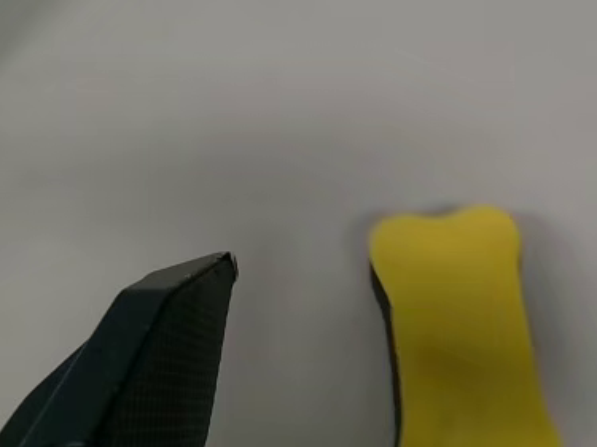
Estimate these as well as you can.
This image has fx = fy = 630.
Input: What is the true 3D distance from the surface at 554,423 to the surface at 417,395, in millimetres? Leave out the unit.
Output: 35
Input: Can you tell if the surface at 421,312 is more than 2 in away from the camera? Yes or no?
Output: yes
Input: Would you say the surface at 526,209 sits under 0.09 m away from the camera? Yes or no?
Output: no
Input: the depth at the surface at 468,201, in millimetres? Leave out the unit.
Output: 169
